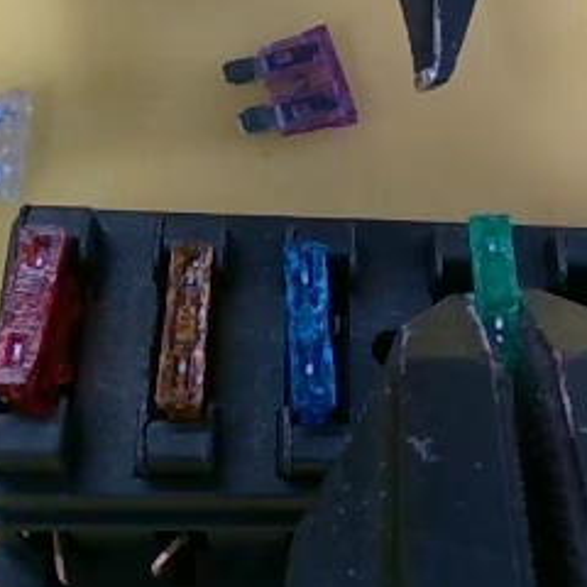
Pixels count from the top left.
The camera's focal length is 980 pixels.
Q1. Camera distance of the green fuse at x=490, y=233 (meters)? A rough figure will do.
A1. 0.11 m

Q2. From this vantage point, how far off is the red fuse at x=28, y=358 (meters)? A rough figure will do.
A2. 0.10 m

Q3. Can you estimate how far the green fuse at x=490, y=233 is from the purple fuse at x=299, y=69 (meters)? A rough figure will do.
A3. 0.06 m

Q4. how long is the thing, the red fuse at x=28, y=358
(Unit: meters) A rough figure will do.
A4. 0.02 m

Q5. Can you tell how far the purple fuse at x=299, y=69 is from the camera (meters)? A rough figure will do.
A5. 0.16 m

